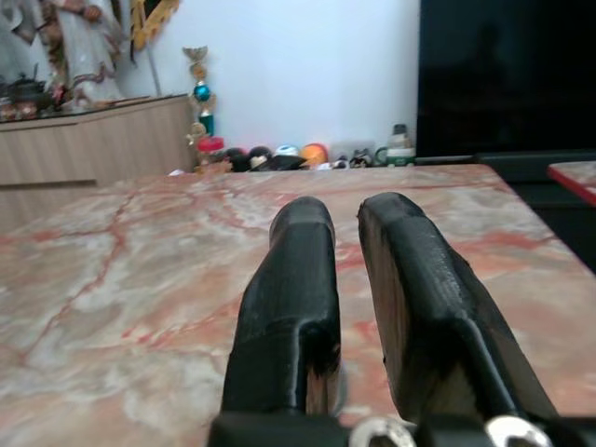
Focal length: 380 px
- What's the camera depth reading for the point at (127, 129)? [inches] No need to be exact. Reply in plain English.
- That's 45 inches.
- Could you figure out which of the point at (76, 372) and the point at (519, 265) is farther away? Reply in plain English.
- That would be the point at (519, 265).
- Which is the more distant of the point at (372, 162) and the point at (571, 318)? Reply in plain English.
- That would be the point at (372, 162).
- Find the depth of the point at (159, 265). [inches] No need to be exact. Reply in plain English.
- It's about 20 inches away.
- Find the distance between the point at (127, 129) and the point at (372, 162). [inches] No need to be exact. Reply in plain English.
- 33 inches
- what depth is the point at (98, 18) at
[inches] No need to be exact. Reply in plain English.
- It's roughly 51 inches from the lens.
